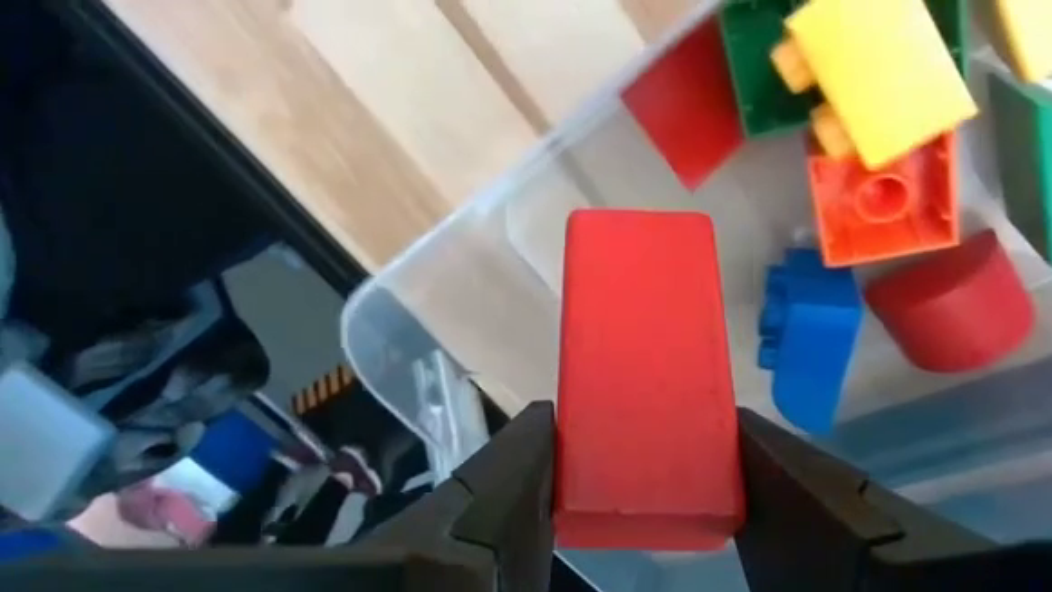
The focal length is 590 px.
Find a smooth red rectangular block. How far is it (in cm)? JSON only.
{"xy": [645, 370], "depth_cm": 9.7}
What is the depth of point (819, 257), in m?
0.176
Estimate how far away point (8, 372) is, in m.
0.555
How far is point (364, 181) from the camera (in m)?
0.213
